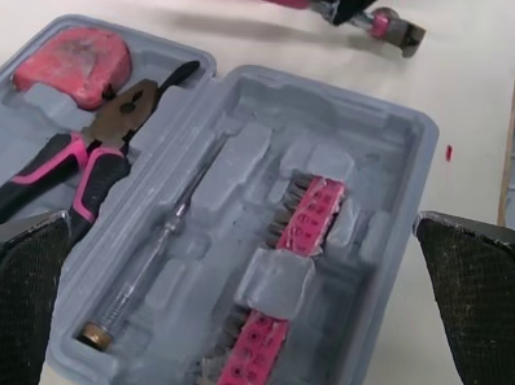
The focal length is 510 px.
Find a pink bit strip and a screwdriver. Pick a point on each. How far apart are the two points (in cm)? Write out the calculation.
Pink bit strip: pixel (252, 359), depth ≈ 20.0 cm
Screwdriver: pixel (99, 329), depth ≈ 21.3 cm
Difference in the image plane ≈ 6.3 cm
Depth difference = 21.3 - 20.0 = 1.3 cm
Straight-line distance = √(difference in the image plane² + depth difference²) = √(6.3² + 1.3²) = 6.4 cm
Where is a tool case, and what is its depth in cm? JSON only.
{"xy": [283, 126], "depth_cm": 28.3}
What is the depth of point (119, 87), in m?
0.312
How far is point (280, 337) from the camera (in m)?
0.205
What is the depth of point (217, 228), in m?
0.245
